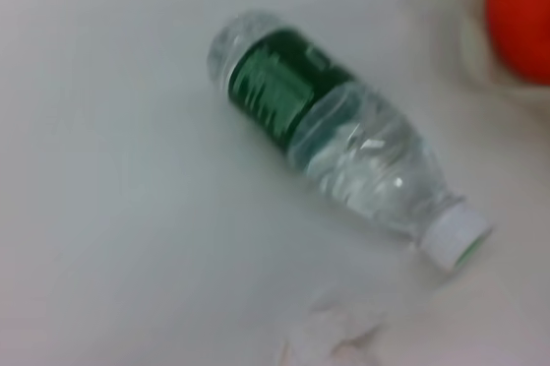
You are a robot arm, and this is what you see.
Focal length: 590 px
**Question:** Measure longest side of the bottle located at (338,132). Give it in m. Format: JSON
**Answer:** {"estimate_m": 0.178}

